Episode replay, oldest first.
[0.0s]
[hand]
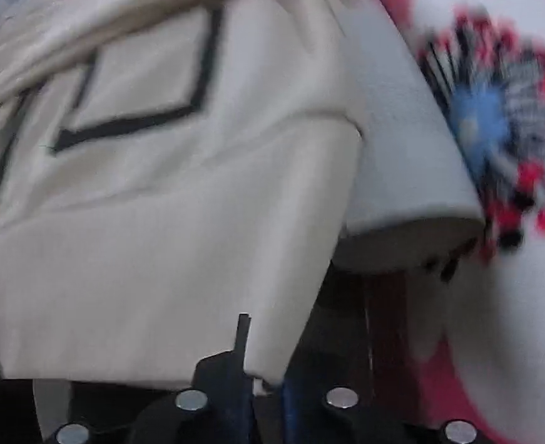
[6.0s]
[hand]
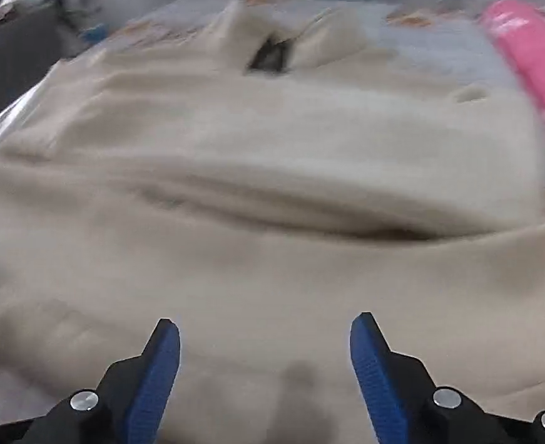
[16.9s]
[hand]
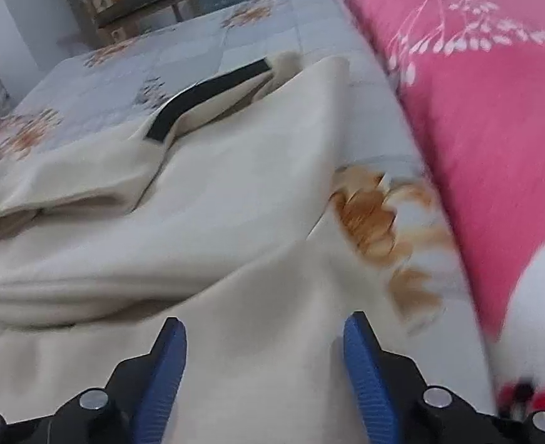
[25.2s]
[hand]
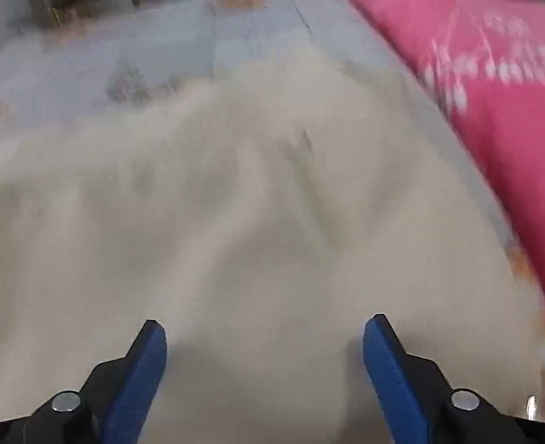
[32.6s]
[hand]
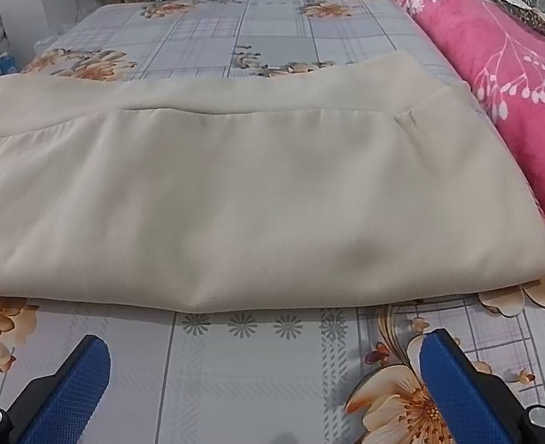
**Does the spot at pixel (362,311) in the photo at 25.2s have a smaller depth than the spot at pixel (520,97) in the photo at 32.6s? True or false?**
True

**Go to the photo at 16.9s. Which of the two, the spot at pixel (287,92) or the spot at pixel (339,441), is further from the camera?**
The spot at pixel (287,92)

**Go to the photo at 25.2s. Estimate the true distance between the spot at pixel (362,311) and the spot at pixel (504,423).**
Approximately 6.4 cm

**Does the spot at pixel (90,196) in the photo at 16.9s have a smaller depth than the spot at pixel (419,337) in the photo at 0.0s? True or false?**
False

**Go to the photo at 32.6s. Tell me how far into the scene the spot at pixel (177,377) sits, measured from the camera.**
Approximately 18.2 cm

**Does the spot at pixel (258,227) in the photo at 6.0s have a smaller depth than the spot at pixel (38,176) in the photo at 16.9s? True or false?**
True

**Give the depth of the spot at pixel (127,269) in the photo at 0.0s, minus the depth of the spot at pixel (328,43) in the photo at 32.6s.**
-29.3 cm

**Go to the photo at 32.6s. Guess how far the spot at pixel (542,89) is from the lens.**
Approximately 33.5 cm

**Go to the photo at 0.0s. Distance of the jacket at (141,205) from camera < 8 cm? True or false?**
False

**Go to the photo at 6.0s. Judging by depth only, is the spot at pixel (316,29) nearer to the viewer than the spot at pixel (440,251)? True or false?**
False

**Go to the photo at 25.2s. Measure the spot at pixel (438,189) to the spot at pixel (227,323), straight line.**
Approximately 9.7 cm

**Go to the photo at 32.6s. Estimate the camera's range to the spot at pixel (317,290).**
Approximately 19.5 cm

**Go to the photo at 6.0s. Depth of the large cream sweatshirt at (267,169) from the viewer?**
Approximately 22.7 cm

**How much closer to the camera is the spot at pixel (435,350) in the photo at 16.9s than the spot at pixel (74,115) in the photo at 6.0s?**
14.3 cm

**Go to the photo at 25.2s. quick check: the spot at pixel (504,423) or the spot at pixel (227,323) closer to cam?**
The spot at pixel (504,423)

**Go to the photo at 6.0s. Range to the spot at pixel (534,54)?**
Approximately 43.4 cm

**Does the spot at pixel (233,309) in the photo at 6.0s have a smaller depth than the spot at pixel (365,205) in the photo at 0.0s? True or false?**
False

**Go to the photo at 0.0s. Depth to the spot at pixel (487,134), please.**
Approximately 13.9 cm

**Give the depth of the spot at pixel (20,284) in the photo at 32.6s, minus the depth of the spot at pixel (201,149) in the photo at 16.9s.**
-6.2 cm

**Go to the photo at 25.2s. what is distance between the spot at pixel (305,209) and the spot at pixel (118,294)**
Approximately 8.1 cm

